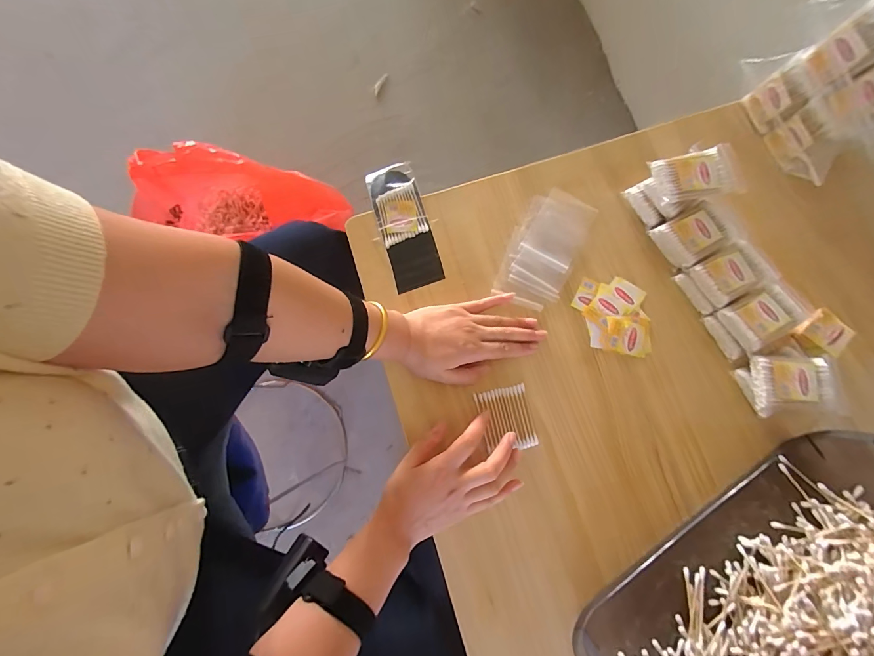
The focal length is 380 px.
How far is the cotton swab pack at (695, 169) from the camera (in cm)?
45.1
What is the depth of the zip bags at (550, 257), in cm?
49.1
